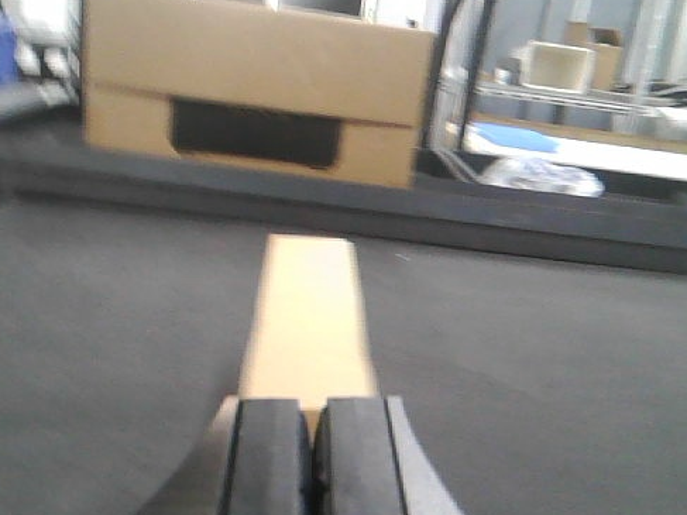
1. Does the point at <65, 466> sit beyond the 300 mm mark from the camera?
Yes.
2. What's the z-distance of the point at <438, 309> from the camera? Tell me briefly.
Maybe 811 mm.
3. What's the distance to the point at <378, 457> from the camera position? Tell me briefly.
Approximately 107 mm.
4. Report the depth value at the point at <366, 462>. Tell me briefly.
Roughly 106 mm from the viewpoint.
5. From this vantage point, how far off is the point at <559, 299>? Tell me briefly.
Maybe 896 mm.
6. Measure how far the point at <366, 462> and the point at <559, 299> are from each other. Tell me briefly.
Approximately 834 mm.
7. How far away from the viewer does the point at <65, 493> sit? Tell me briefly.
It's about 433 mm away.
